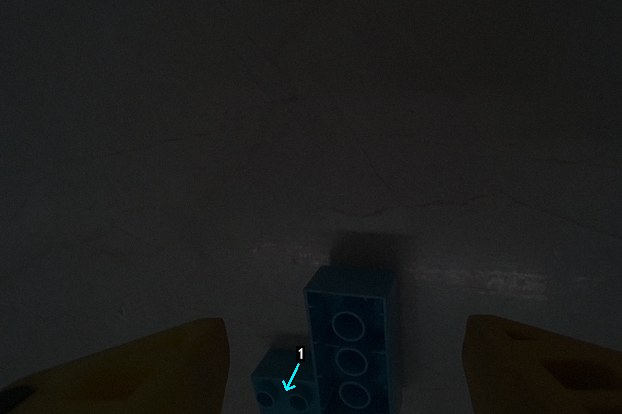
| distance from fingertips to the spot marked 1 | 10.5 centimeters |
